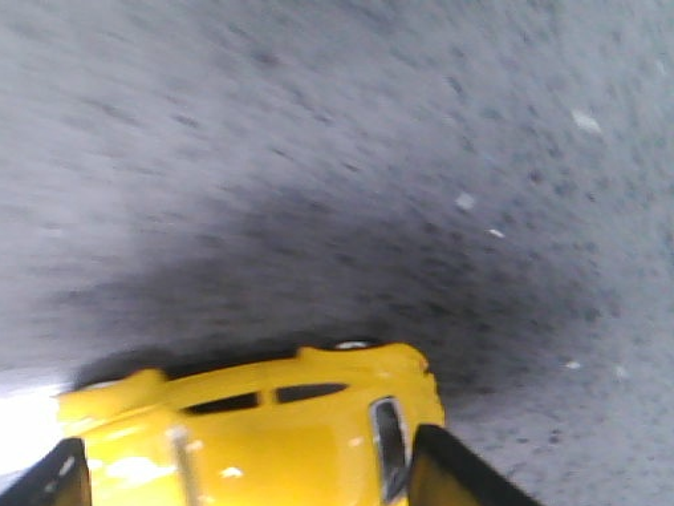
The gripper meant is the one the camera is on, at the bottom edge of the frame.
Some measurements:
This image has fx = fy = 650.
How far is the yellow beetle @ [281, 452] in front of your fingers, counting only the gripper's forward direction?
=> Approximately 26 mm.
